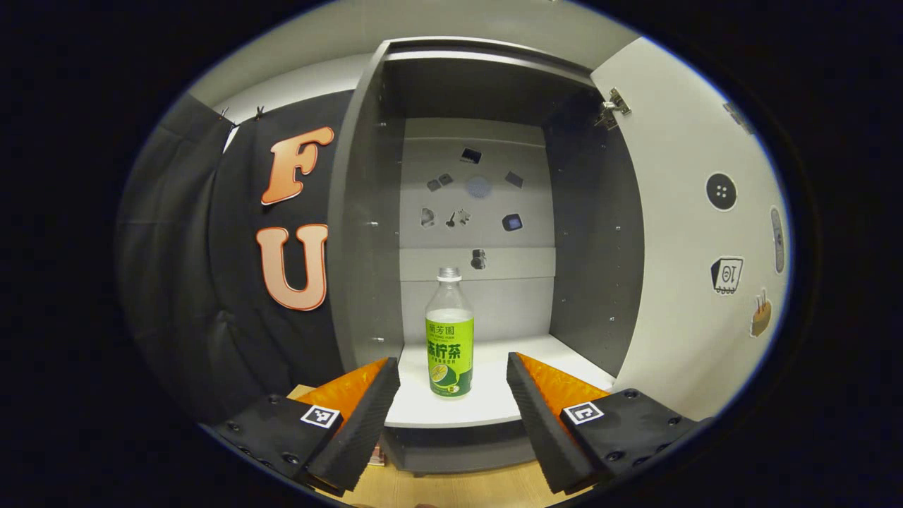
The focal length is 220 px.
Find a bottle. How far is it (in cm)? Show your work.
Position in the image: (449, 311)
Opposite edges: (426, 332), (473, 332)
Size in pixels = 473 - 426 = 47 px
Actual size ≈ 5.7 cm
Distance = focal length · actual size / size in pixels = 220 · 5.7 / 47 = 26.7 cm
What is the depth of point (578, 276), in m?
0.398
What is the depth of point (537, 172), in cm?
49.3
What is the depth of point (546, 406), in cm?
7.5
